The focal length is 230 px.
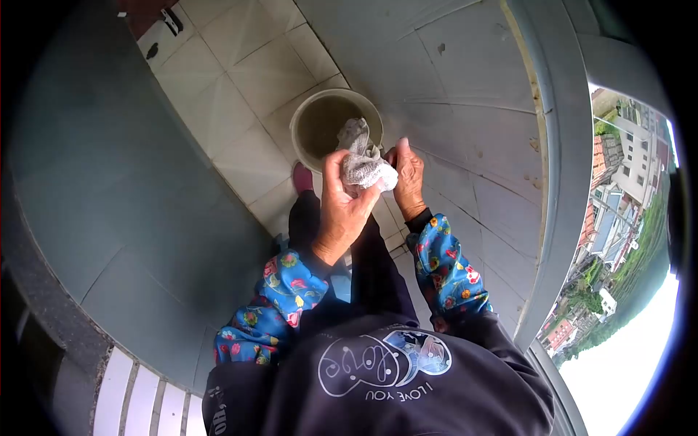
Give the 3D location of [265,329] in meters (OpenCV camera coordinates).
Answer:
(-0.105, 0.146, 0.275)

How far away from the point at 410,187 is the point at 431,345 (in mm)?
248

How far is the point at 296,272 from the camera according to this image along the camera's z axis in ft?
0.912

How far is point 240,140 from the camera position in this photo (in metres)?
0.864

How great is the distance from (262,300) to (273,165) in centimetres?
79.1

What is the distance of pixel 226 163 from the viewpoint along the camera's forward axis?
0.899m

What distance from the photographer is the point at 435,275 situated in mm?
347

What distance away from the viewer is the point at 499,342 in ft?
0.666

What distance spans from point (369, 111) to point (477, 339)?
0.653 meters

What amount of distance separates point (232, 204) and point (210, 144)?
298 millimetres

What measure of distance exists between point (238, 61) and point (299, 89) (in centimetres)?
30.0

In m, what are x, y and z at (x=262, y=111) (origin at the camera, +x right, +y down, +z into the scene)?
(-0.330, -0.473, 0.820)

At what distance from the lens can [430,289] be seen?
36.0 cm

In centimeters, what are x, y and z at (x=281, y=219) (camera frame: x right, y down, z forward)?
(-28.8, -2.2, 108.0)

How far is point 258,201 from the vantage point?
102.5 cm

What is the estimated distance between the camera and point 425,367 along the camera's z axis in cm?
19.1

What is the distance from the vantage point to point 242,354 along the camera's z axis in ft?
0.724
